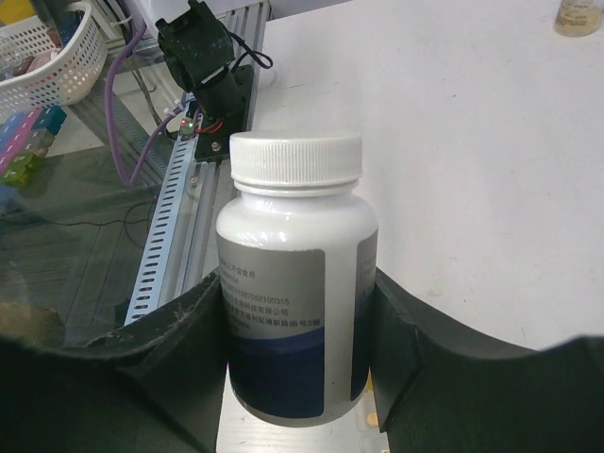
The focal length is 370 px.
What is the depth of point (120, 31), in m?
0.767
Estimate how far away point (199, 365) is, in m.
0.096
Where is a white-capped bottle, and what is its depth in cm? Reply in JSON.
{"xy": [294, 284], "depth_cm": 9.8}
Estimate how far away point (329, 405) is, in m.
0.110
